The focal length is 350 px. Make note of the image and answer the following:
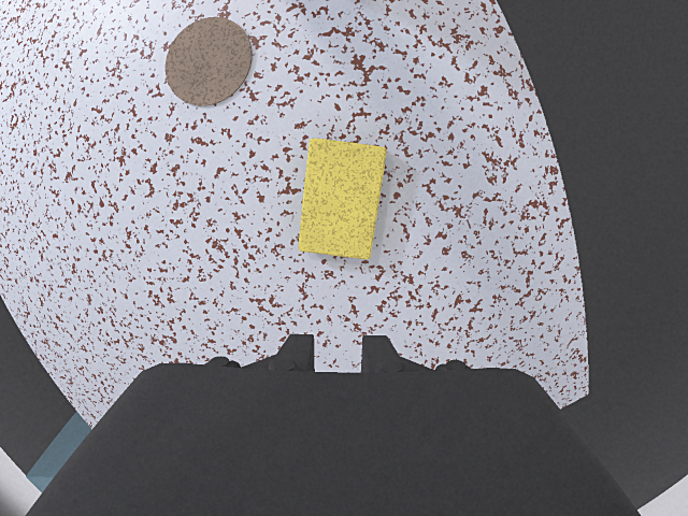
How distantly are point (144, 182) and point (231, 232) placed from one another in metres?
0.119

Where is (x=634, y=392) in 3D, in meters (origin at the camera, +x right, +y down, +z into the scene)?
(1.890, 0.877, 1.643)

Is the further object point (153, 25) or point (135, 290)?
point (135, 290)

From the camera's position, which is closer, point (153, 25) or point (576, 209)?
point (153, 25)

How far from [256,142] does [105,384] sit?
0.442m

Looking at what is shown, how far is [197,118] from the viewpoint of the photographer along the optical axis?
12.80 inches

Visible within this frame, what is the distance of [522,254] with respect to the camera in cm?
36.7

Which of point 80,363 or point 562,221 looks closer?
point 562,221

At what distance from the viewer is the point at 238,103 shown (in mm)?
321

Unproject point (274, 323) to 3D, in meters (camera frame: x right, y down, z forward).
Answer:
(-0.080, 0.075, 0.400)

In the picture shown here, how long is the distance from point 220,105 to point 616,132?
1.607 metres

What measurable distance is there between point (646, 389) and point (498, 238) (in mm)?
2421

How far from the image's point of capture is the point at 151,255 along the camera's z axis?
14.77 inches

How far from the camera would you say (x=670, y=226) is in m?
1.285

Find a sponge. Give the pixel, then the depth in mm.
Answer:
(341, 198), 326 mm

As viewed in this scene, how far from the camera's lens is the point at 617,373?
1.580 m

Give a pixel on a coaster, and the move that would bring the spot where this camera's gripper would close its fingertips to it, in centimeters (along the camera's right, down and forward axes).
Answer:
(209, 61), offset (-13.4, -22.7, 20.3)

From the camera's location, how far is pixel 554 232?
0.358m

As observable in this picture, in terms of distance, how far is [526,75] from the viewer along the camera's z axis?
30.3 centimetres
